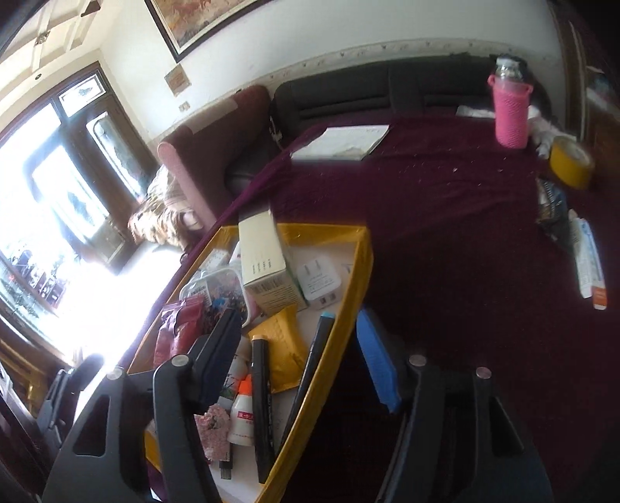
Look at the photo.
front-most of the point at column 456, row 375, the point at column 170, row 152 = the point at column 456, row 375
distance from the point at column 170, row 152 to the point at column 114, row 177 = 192.4 cm
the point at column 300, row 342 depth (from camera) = 20.6 cm
